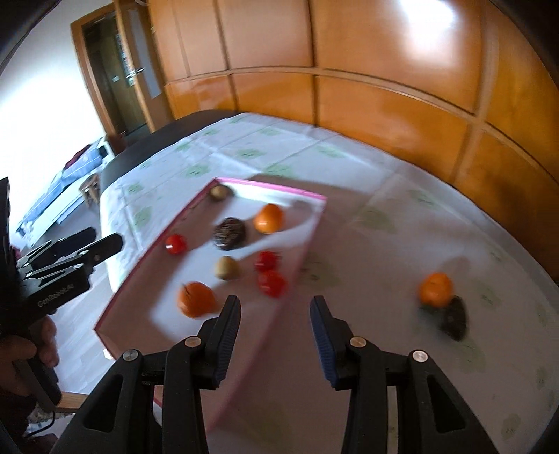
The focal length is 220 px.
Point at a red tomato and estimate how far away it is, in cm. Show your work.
Position in the image: (272, 284)
Opposite edges: (261, 272), (282, 293)
Apparent span = √((282 − 261)² + (293 − 272)²) = 30 px
True span ≈ 3.0 cm
Distance = focal length × true span / apparent span = 220 × 3.0 / 30 = 22.0 cm
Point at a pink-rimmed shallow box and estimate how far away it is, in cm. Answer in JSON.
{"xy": [142, 317], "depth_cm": 21.8}
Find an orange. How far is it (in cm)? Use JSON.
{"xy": [437, 289], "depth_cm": 17.5}
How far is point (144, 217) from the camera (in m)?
0.345
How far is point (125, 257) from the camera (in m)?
0.287
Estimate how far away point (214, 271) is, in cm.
25.1
